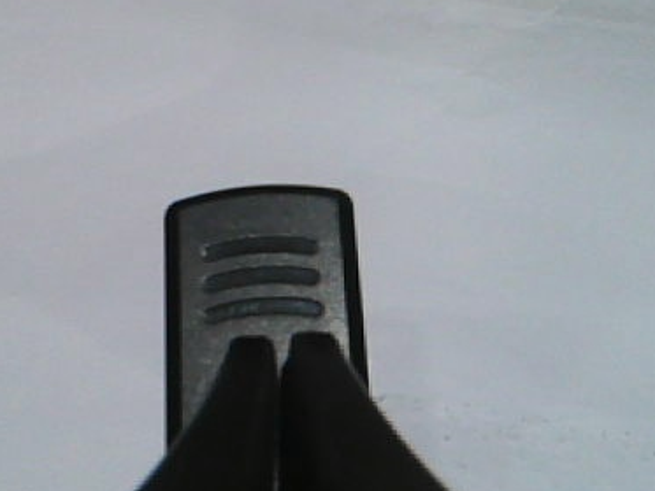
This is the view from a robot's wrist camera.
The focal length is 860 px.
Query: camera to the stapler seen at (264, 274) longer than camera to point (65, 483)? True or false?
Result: False.
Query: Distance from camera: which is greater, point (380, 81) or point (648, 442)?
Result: Of point (380, 81) and point (648, 442), the one sitting further away is point (380, 81).
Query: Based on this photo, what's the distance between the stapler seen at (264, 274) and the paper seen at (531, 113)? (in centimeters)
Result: The estimated distance from the paper seen at (531, 113) to the stapler seen at (264, 274) is 10.4 centimetres.
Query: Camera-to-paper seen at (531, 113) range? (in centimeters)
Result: Judging by eye, the paper seen at (531, 113) is 24.2 centimetres from the camera.
